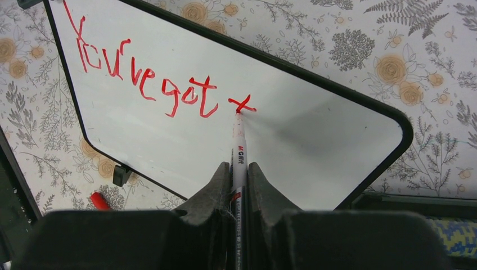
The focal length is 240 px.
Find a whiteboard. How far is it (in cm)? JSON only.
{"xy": [325, 142], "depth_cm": 17.5}
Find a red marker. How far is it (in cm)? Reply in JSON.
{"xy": [100, 203], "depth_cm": 32.9}
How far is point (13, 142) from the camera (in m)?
0.36
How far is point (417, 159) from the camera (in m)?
0.31
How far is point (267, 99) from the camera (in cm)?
17.4
